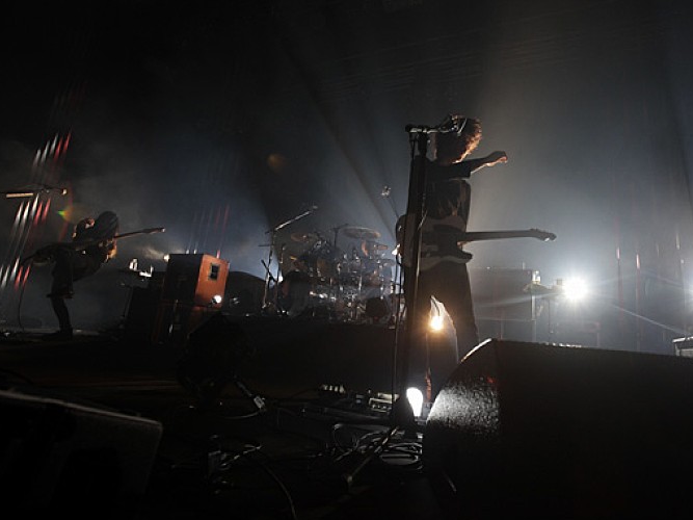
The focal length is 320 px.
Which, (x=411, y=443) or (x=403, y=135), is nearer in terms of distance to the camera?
(x=411, y=443)

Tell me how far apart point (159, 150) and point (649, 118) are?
1227 cm

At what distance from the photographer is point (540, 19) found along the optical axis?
6.41m

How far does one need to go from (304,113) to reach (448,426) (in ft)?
33.1

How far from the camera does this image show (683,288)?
246 inches

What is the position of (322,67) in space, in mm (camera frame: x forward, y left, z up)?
(8586, 584, 5114)

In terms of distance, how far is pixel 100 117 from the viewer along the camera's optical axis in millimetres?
8339

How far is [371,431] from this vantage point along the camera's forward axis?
190cm

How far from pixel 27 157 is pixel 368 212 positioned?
8.36m

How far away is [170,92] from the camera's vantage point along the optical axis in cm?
889

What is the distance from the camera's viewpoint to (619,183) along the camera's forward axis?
753cm

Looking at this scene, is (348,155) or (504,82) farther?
(348,155)

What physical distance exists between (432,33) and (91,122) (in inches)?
329

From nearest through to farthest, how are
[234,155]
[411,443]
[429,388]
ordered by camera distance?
[411,443] → [429,388] → [234,155]

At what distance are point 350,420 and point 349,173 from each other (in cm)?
924

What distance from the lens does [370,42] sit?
25.5 ft

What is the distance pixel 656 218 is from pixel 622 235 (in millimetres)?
735

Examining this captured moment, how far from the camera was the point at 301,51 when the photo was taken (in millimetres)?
8383

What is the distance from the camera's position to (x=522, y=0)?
6221 mm

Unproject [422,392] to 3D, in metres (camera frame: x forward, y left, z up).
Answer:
(2.39, -0.59, -1.02)

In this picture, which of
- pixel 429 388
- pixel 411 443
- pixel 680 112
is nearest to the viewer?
pixel 411 443

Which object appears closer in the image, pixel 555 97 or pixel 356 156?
pixel 555 97

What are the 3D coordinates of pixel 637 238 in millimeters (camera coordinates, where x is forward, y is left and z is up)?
(7106, -7050, 511)
